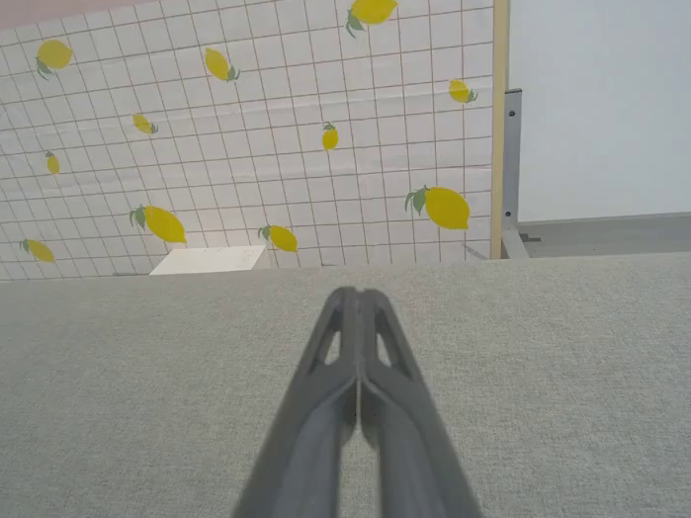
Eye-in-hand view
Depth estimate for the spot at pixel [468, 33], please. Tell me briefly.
In camera coordinates, the spot at pixel [468, 33] has a depth of 771 millimeters.

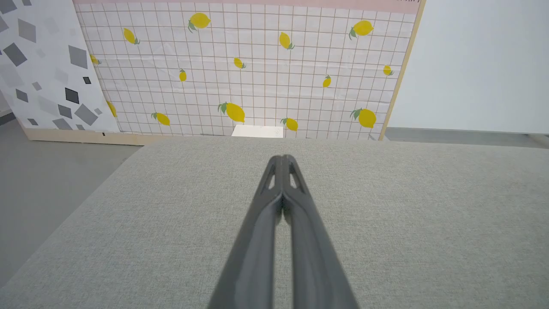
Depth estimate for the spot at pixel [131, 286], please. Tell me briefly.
In camera coordinates, the spot at pixel [131, 286] has a depth of 201 millimeters.

